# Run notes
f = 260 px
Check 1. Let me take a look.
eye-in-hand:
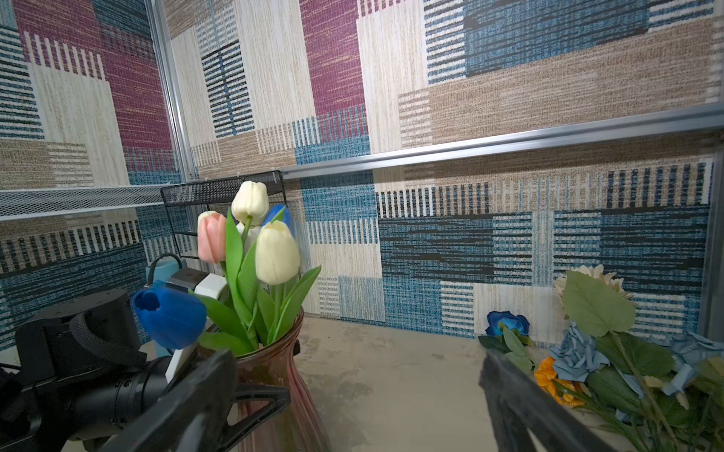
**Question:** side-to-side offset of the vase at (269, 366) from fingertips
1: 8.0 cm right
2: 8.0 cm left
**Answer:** 2

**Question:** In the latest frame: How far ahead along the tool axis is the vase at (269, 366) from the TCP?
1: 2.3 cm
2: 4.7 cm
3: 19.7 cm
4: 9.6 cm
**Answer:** 4

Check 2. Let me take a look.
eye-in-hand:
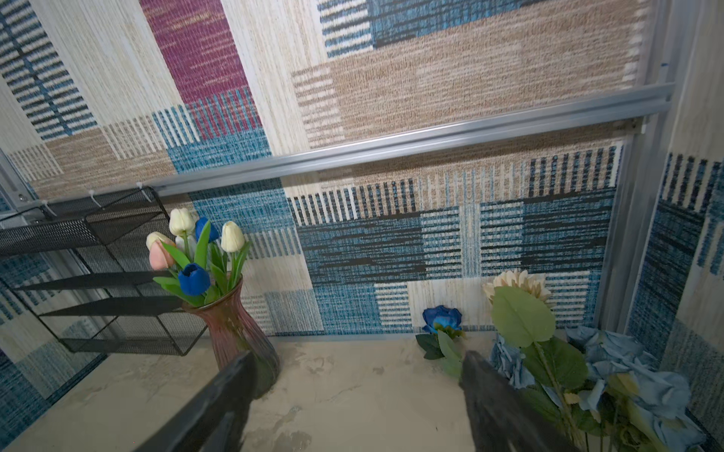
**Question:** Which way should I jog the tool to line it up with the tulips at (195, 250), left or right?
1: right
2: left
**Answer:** 2

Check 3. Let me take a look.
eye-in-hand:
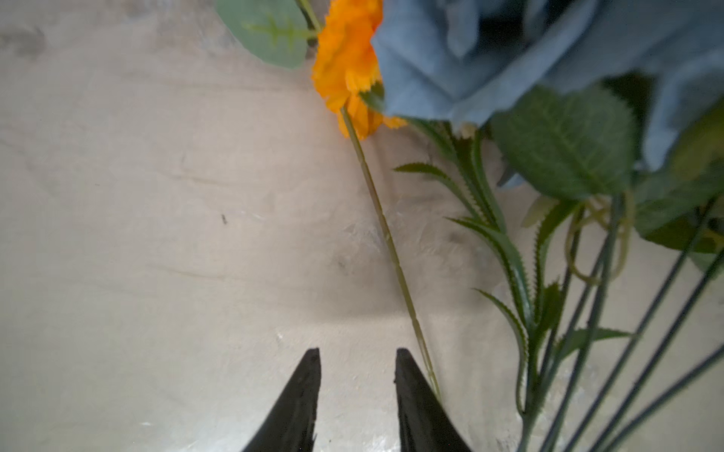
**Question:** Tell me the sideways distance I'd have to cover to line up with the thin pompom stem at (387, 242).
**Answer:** 1.7 cm right

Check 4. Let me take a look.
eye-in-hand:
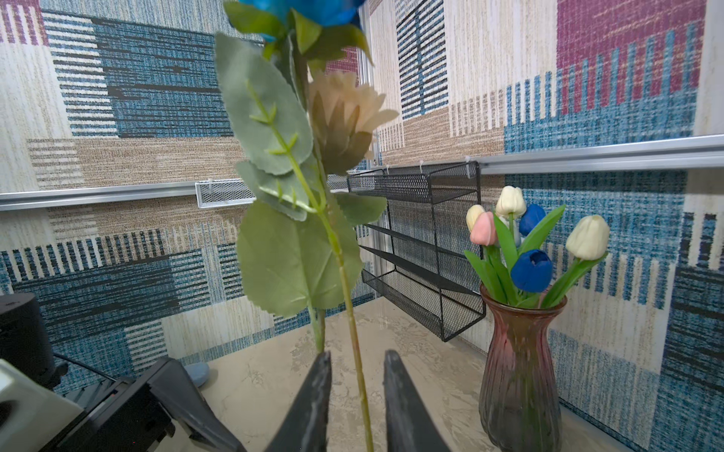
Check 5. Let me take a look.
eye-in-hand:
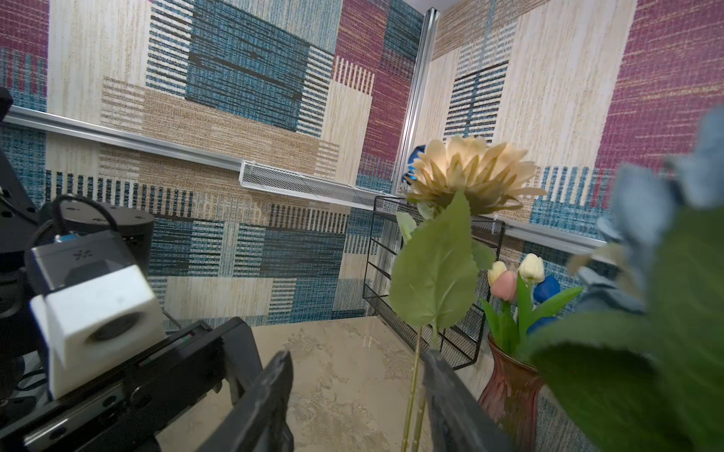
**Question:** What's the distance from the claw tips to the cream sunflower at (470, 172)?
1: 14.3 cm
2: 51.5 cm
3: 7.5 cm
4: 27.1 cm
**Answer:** 1

